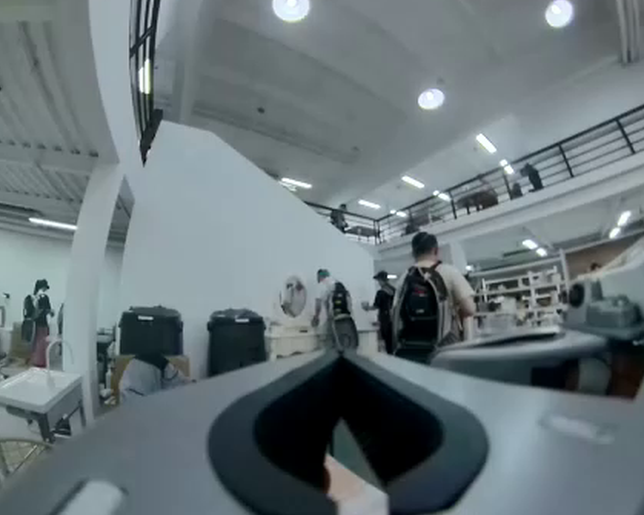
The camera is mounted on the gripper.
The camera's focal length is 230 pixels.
**Question:** Under 10 metres from the camera, the spot at column 464, row 151?
Options: Yes | No
**Answer:** Yes

**Question:** quick q: the spot at column 300, row 80 under 8.8 metres from the cam?
Options: Yes | No
**Answer:** Yes

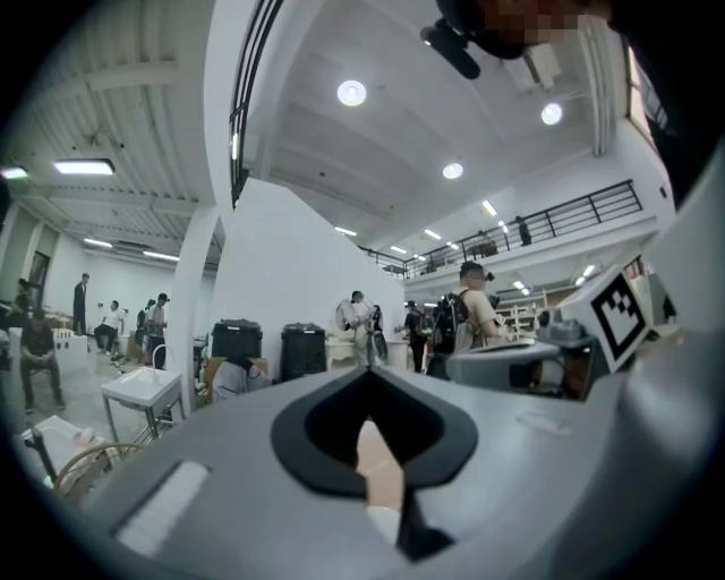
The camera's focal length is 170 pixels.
**Question:** Under 7 metres from the camera, the spot at column 307, row 213?
Options: No | Yes
**Answer:** Yes

**Question:** quick q: the spot at column 300, row 373 under 1 metre from the cam?
Options: Yes | No
**Answer:** No

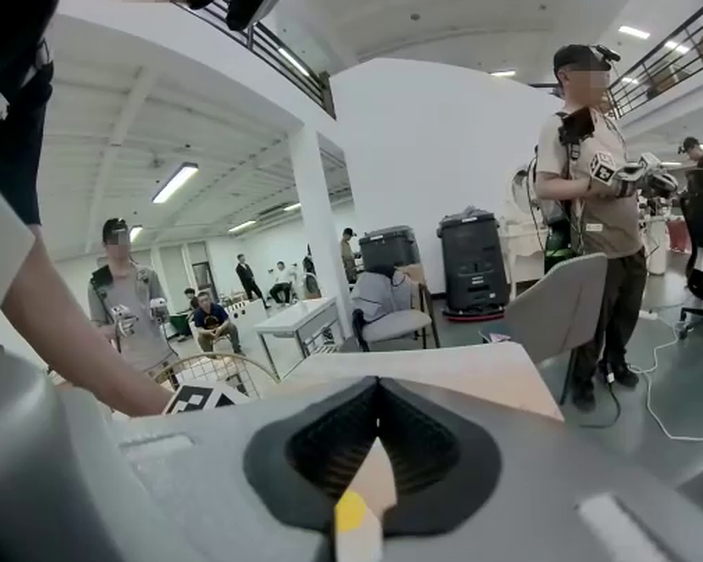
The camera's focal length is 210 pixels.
**Question:** Under 6 metres from the camera, the spot at column 201, row 217?
Options: No | Yes
**Answer:** Yes

**Question:** quick q: the spot at column 245, row 113 under 1.3 metres from the cam?
Options: No | Yes
**Answer:** No

